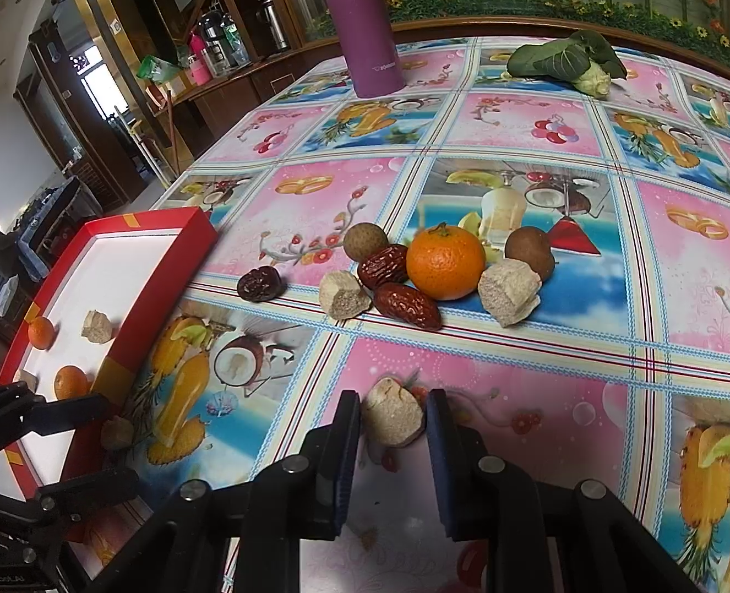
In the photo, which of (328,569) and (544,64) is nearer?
(328,569)

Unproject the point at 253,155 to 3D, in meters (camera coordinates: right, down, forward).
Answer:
(-0.125, -0.156, 0.339)

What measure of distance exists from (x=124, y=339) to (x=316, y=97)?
0.39m

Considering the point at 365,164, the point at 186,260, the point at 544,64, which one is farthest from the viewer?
the point at 544,64

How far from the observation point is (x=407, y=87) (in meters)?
0.36

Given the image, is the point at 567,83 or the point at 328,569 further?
the point at 567,83

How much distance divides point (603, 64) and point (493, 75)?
5.56 inches

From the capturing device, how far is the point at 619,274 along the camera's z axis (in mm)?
133

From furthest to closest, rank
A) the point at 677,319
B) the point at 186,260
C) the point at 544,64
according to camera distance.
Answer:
the point at 544,64 → the point at 186,260 → the point at 677,319

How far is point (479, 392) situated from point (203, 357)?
0.15m

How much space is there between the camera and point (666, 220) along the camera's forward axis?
5.54 inches

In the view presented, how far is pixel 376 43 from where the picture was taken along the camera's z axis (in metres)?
0.30

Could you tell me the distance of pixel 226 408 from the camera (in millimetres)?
152

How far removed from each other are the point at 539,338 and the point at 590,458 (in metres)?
0.06

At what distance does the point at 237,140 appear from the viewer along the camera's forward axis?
37.6 cm

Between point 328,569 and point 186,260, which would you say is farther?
point 186,260

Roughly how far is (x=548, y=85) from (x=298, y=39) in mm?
1268

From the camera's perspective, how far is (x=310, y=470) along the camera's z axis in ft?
0.25

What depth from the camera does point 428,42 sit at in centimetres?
40.9

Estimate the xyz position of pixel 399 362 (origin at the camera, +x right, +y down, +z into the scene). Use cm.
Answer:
(1.5, 2.8, 14.2)

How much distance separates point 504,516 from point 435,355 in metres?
0.09

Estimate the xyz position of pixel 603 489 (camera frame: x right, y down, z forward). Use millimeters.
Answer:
(57, 46, 57)

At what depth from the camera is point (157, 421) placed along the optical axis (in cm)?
15.9
